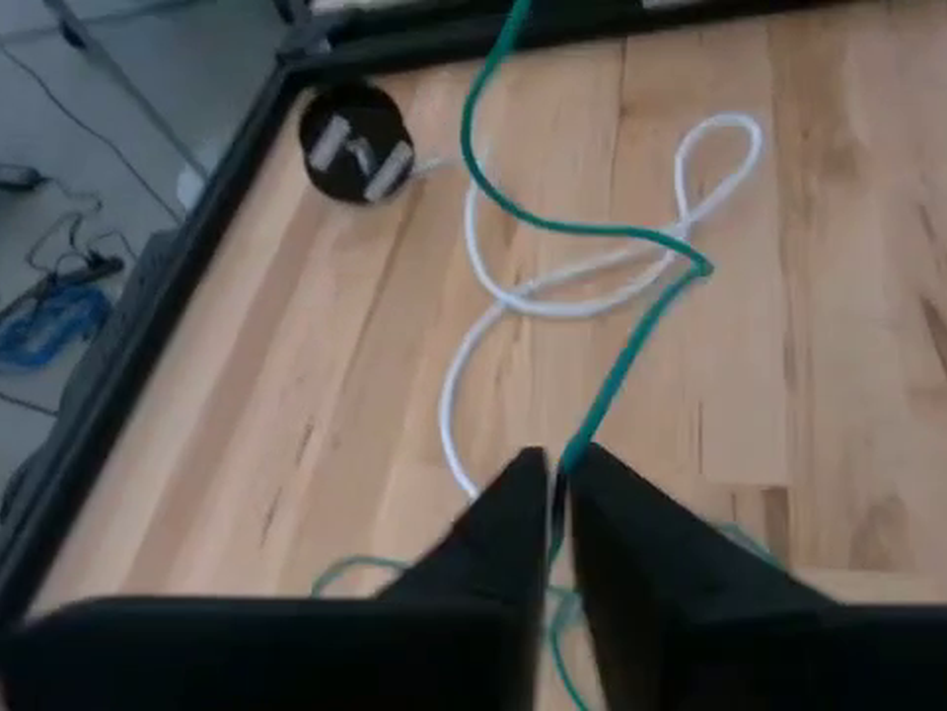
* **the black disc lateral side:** left
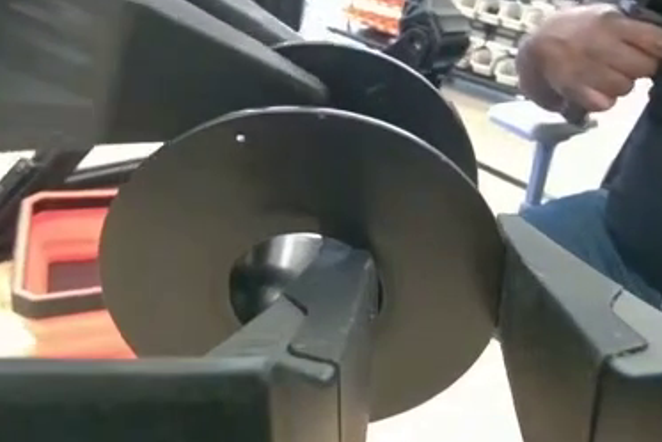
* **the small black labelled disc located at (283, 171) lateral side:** left
